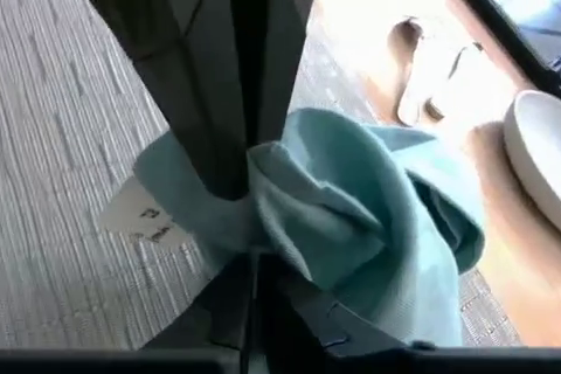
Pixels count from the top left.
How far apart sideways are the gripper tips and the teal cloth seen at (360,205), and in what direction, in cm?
I'd say 2.4 cm to the right.

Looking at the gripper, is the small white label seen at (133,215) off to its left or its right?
I'm going with left.

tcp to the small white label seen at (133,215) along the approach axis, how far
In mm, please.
16 mm along the approach axis.

